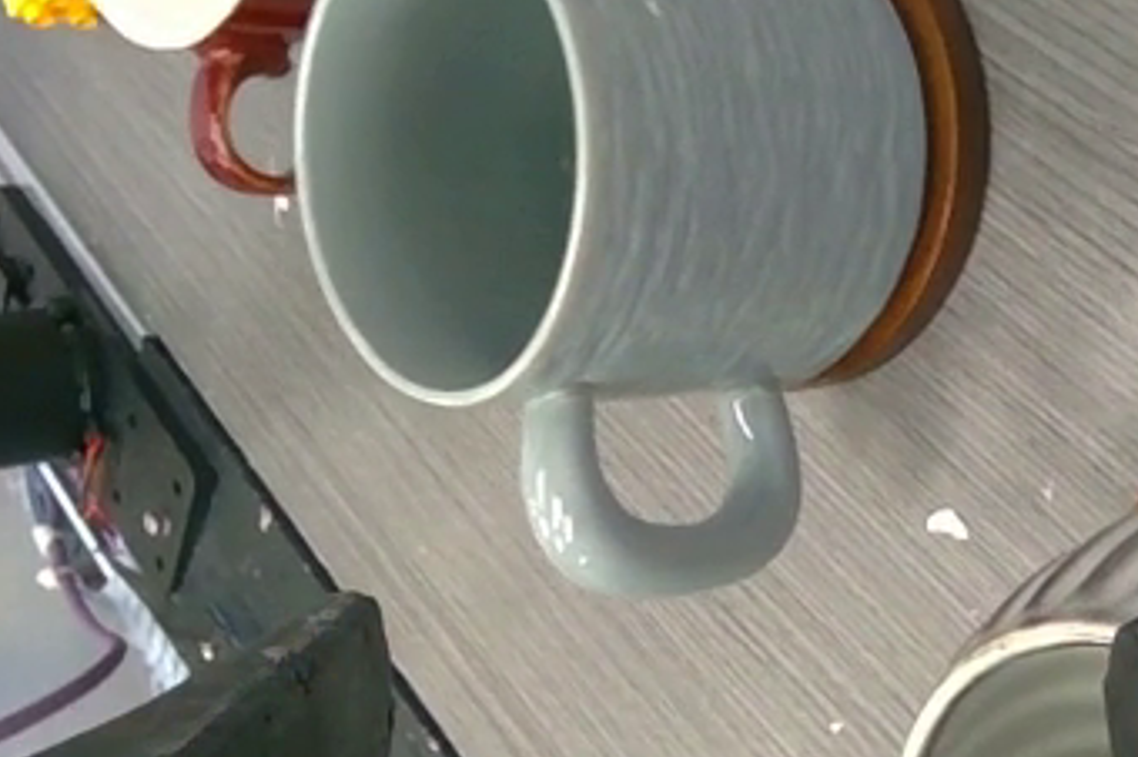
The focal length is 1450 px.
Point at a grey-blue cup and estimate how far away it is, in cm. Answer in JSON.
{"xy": [610, 85], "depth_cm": 23.2}
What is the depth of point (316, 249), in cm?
28.7
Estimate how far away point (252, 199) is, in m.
0.494
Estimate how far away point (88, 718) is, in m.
0.660
